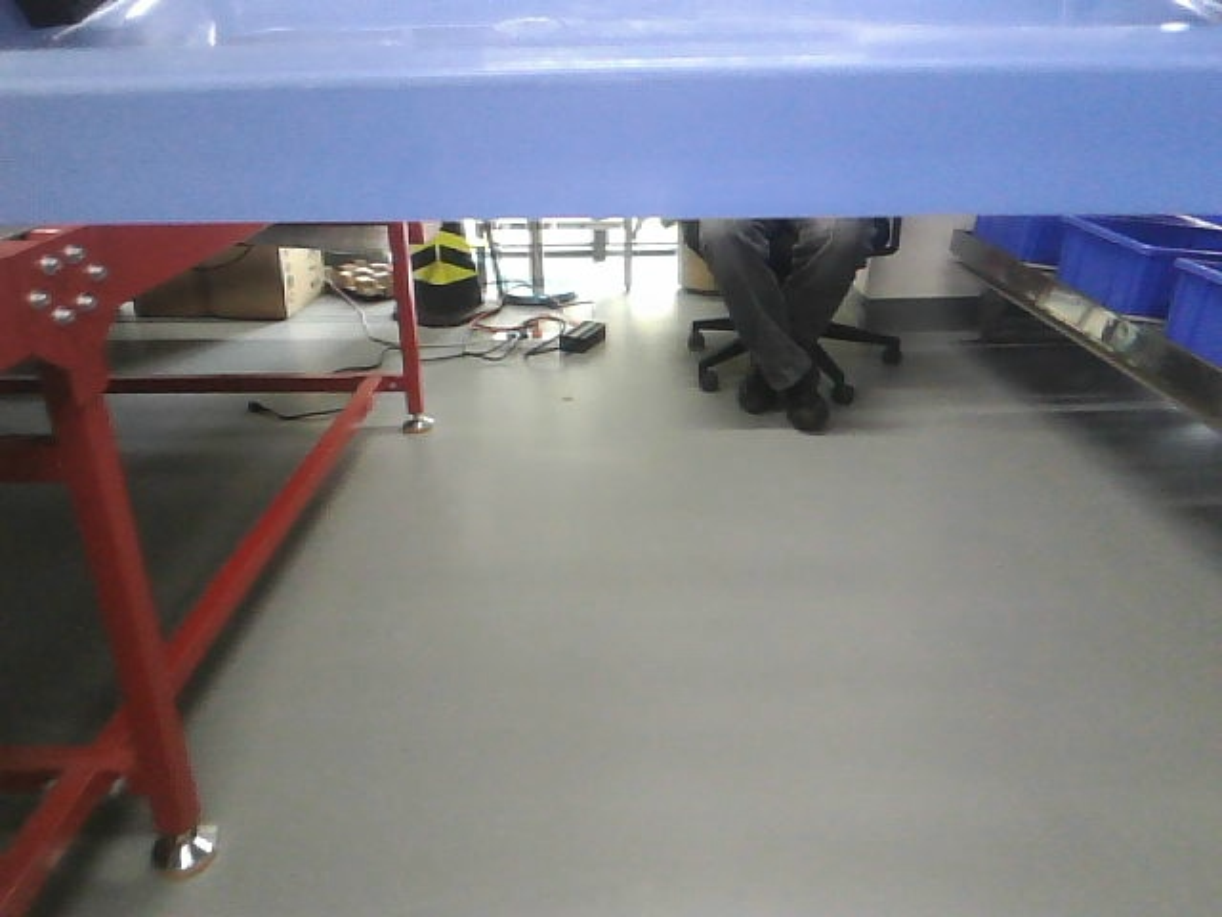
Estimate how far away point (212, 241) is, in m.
1.249
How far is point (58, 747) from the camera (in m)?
1.187
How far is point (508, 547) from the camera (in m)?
1.899
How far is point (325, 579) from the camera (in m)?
1.813
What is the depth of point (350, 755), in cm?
136.2
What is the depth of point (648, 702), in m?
1.465
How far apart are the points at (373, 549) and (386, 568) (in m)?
0.099
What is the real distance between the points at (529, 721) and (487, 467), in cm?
94.5
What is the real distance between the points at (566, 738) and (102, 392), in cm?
78.6
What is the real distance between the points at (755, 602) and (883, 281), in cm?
169.3
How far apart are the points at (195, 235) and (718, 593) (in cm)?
104.2
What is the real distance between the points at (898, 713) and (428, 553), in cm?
92.6
